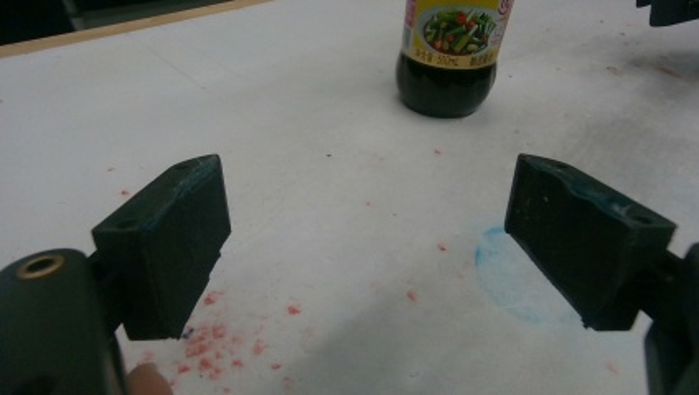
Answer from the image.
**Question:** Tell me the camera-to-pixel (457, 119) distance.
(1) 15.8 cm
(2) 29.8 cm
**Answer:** (2) 29.8 cm

